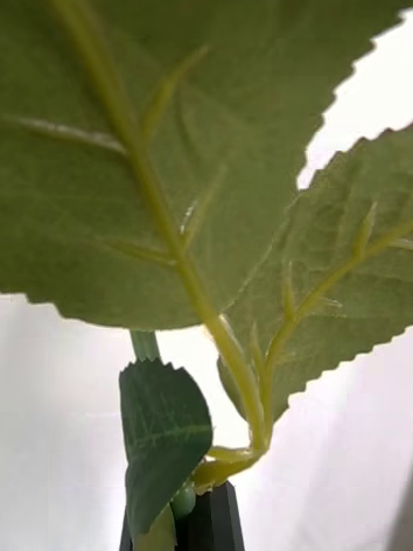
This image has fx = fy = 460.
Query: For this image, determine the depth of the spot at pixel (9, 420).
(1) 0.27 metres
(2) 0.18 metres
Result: 2
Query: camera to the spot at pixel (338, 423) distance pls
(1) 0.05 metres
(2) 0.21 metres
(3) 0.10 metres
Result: 2
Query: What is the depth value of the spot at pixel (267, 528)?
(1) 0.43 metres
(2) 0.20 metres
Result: 2
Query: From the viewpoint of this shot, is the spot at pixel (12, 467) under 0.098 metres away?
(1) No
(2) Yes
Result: 1
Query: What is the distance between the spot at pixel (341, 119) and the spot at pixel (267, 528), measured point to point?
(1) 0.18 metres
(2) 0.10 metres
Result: 1
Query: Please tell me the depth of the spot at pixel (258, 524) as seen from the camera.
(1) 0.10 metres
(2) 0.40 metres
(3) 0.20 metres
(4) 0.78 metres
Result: 3
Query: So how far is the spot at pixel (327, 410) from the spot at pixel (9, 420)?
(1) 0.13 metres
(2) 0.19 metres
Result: 1
